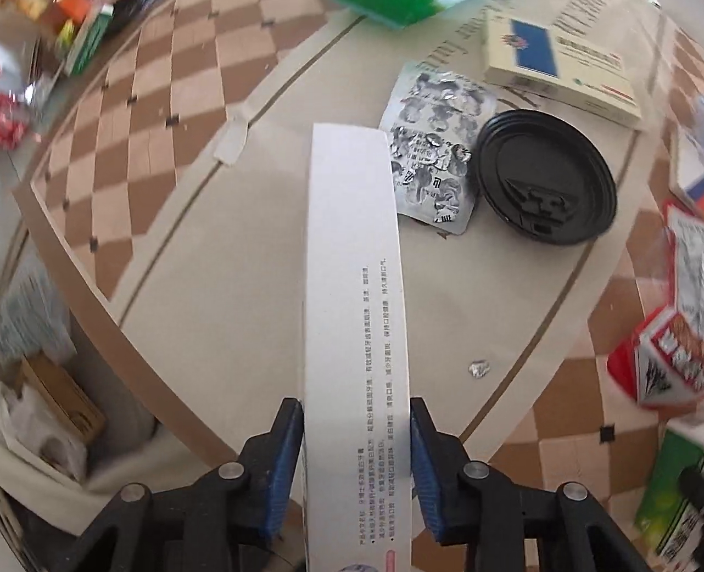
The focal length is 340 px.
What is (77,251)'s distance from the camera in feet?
0.730

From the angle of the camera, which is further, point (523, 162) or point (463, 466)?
point (523, 162)

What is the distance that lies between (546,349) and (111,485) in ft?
2.350

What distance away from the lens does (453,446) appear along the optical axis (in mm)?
87

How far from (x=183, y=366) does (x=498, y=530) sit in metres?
0.199

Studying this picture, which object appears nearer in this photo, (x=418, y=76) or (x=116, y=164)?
(x=418, y=76)

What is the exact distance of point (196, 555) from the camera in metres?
0.043

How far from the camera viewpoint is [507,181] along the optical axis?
170mm

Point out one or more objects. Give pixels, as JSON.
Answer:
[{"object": "white-lined bin", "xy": [20, 439]}]

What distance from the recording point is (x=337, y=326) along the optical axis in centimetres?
11.6

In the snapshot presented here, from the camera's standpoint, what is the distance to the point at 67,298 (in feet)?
0.720

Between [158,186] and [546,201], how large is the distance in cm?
25.9

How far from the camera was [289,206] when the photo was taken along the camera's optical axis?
0.639 feet

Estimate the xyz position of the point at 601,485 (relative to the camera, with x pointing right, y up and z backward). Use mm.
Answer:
(163, -124, -143)

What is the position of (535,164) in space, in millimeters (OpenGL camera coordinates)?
(107, 74, -169)

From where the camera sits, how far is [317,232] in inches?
5.04

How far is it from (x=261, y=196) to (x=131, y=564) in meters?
0.195

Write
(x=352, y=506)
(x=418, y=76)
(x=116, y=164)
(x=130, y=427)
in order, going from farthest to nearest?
(x=130, y=427), (x=116, y=164), (x=418, y=76), (x=352, y=506)
